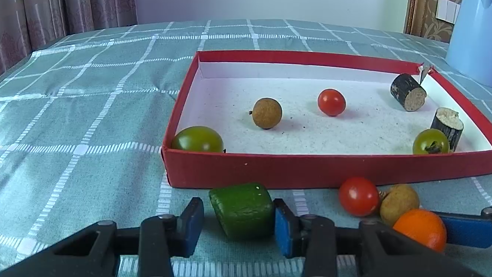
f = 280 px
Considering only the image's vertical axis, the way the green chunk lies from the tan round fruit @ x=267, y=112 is down.
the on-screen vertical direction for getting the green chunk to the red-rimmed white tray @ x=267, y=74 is up
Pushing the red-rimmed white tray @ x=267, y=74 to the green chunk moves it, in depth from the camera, closer
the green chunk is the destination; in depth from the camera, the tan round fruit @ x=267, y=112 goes closer
